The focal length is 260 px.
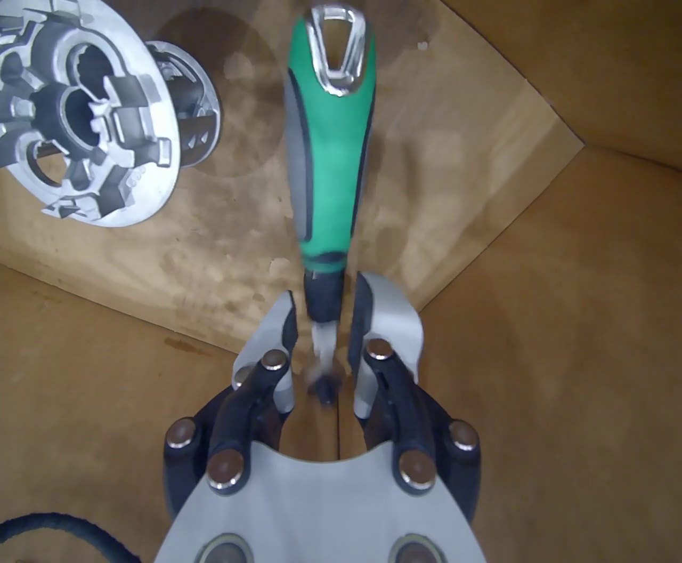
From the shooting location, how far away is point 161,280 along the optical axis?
156 millimetres

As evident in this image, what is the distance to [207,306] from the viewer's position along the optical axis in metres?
0.17

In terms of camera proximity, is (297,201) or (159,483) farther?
(159,483)

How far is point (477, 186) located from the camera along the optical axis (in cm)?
12.2

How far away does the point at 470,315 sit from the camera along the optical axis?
5.29 inches

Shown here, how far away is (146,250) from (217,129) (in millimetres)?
84

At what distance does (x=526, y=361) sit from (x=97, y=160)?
6.39 inches

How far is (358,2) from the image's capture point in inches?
3.27

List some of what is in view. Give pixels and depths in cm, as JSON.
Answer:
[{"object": "cast metal hub", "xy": [90, 117], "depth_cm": 6.5}]

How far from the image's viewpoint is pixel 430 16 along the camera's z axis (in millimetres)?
84

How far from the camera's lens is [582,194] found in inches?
4.12

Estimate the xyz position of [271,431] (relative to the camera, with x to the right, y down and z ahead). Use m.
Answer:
(-0.018, 0.044, 0.074)

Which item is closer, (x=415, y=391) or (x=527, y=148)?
(x=415, y=391)

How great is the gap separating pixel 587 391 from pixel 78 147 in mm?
173

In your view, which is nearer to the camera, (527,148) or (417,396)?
(417,396)

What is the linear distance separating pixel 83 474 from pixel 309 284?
5.74 inches

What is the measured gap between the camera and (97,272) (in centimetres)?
15.3

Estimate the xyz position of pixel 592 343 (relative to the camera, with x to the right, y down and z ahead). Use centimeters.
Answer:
(9.1, 2.2, 8.3)
